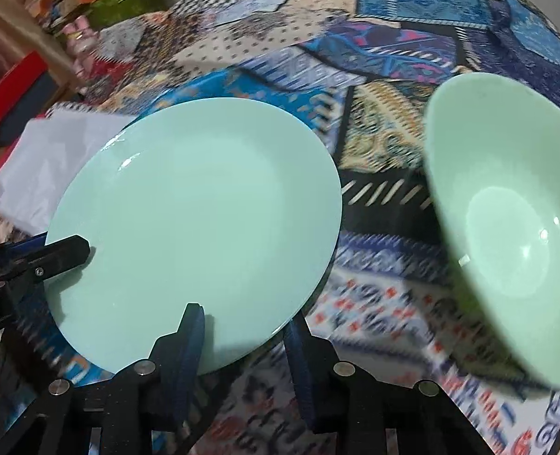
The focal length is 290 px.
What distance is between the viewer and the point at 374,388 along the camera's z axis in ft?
0.224

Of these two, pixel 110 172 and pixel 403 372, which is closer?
pixel 403 372

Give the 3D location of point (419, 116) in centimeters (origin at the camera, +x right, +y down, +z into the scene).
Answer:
(8.8, -6.9, 15.4)

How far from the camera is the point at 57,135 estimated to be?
1.449 feet

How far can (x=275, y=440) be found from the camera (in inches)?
3.65

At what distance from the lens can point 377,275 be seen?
0.397 ft

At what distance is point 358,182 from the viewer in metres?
0.153

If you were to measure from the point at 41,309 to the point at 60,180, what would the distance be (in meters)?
0.414

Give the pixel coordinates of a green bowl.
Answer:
[528, 234]

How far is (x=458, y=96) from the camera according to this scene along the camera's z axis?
10.2 cm

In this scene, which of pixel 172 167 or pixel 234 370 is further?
pixel 172 167

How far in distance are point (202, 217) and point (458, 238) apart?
0.407 feet

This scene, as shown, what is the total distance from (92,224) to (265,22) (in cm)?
36.7

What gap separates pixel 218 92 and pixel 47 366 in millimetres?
232

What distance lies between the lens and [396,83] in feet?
0.574

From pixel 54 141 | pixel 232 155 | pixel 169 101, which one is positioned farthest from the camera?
pixel 54 141

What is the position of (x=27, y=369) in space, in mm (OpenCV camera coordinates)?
(-166, 94, 118)

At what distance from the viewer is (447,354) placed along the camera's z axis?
0.307ft
